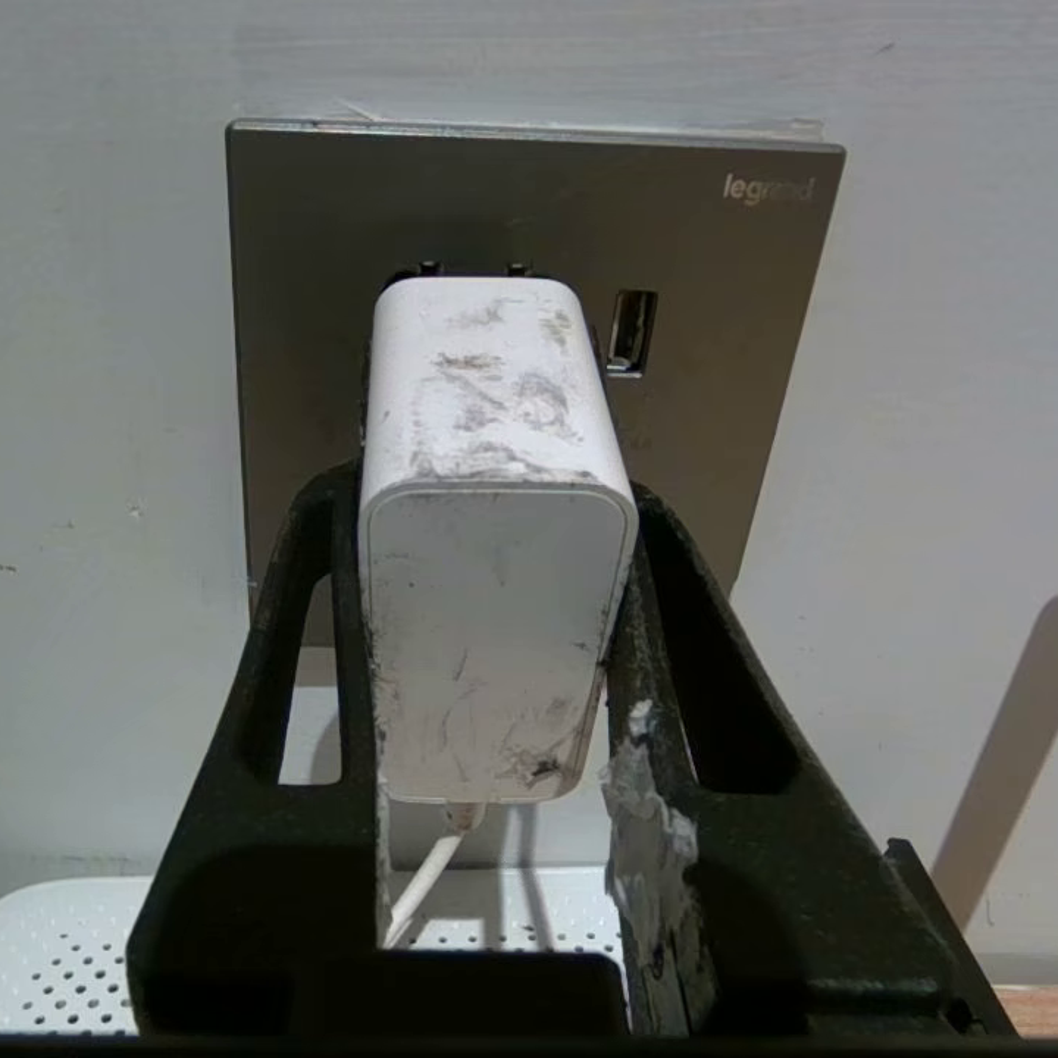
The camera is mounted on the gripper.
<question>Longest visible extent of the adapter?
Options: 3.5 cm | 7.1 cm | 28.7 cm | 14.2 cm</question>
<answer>7.1 cm</answer>
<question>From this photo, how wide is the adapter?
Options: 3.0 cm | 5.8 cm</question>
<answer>3.0 cm</answer>
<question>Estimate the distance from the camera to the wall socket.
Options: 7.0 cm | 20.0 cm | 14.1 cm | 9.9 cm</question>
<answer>14.1 cm</answer>
